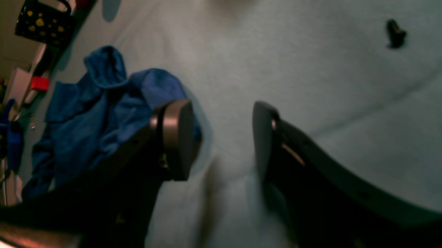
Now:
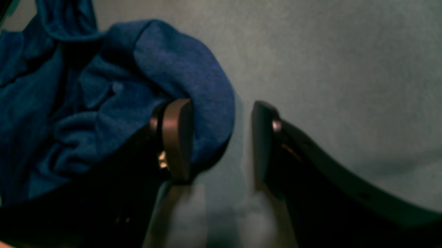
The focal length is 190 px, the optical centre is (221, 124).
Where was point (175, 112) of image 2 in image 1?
on the gripper
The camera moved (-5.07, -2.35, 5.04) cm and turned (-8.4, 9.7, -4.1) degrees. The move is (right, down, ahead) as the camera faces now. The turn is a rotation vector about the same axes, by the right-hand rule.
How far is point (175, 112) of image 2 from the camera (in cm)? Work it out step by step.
Match in image 1: it moves with the camera, so can't triangulate
Depth ≈ 8.5 cm
